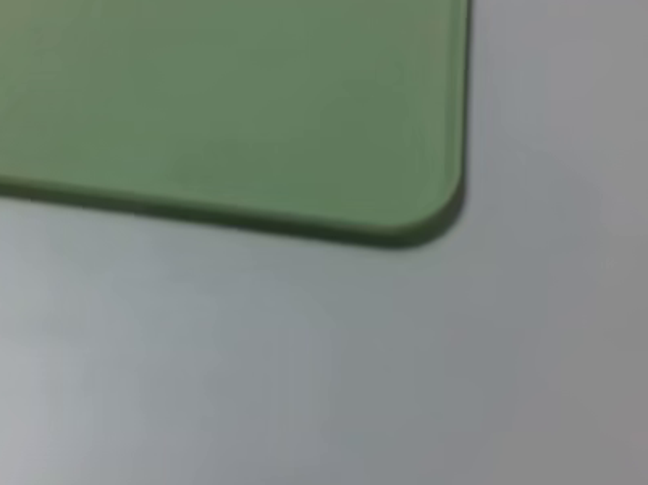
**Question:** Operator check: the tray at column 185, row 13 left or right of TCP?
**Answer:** left

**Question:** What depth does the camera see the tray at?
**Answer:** 0.457 metres

